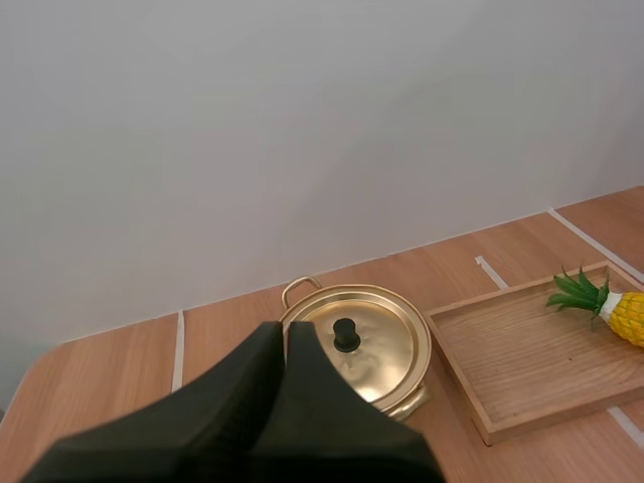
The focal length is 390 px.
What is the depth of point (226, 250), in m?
0.546
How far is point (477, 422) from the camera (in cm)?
38.2
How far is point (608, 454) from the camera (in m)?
0.352
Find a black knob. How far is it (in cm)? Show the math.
Pixel: (345, 333)
Opposite edges: (347, 318), (347, 352)
Size in the image = 352 - 318 = 34 px
Actual size ≈ 3.4 cm
Depth = focal length · actual size / size in the image = 390 · 3.4 / 34 = 39.0 cm
